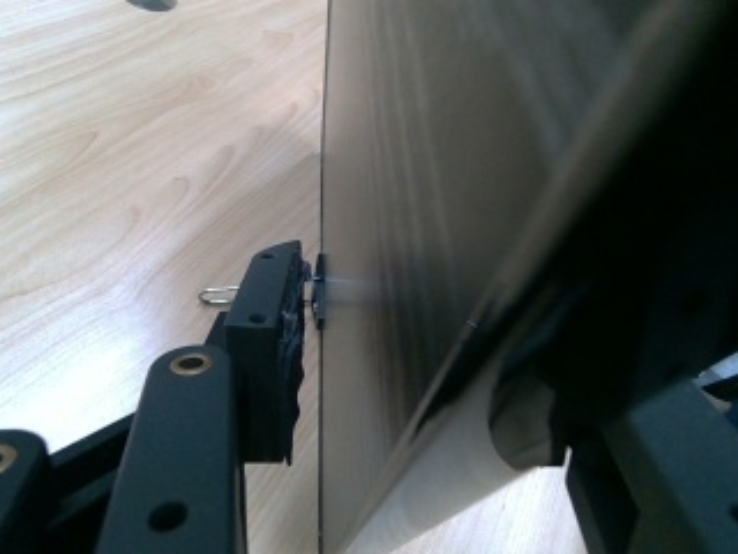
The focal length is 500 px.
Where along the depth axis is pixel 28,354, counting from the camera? 23.5 centimeters
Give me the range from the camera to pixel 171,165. 33.2 centimeters
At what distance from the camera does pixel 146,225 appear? 30.0 centimeters
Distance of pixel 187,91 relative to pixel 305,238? 15.2 centimeters
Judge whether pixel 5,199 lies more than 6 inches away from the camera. yep
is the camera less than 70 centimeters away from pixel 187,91 yep
